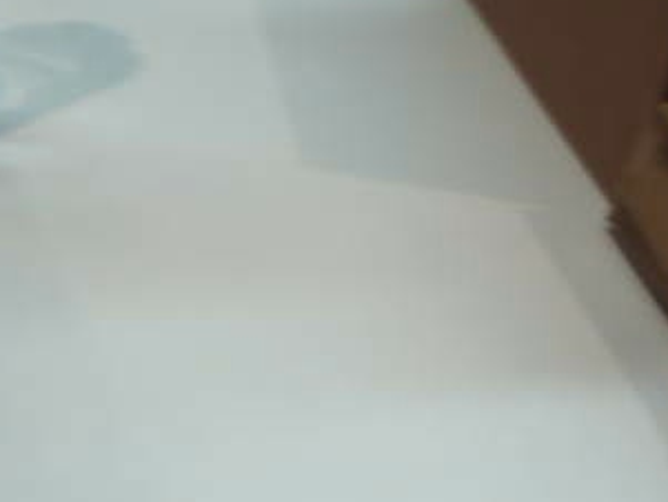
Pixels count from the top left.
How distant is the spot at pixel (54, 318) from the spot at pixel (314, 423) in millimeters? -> 90mm
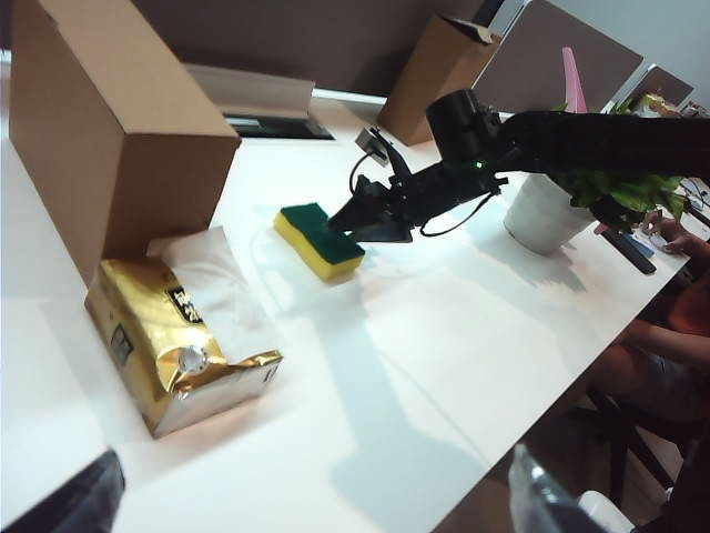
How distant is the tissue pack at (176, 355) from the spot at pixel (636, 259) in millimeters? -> 1184mm
